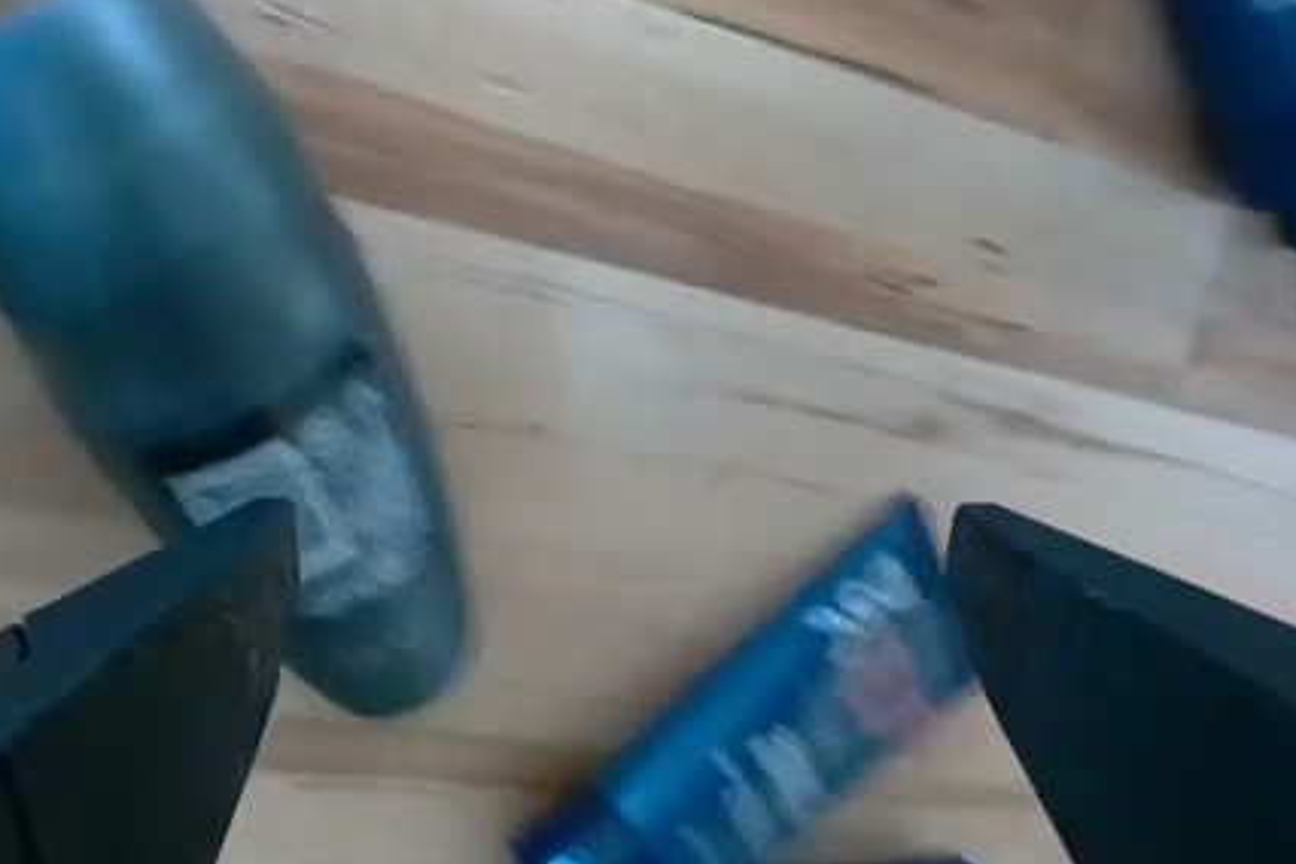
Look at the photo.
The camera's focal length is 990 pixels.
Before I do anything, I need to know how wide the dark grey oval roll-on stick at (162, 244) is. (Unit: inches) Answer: 1.7
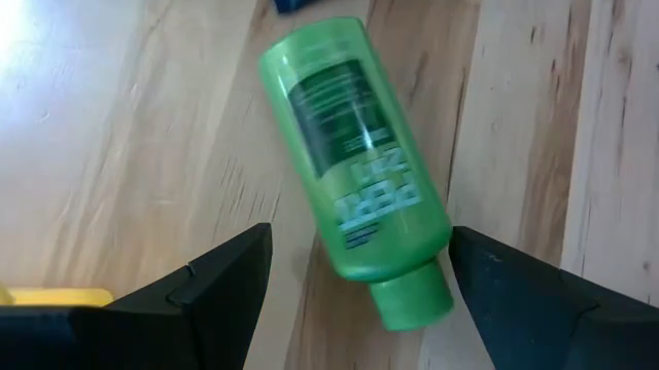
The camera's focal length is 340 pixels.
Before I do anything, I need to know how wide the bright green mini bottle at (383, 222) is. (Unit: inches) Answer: 1.4
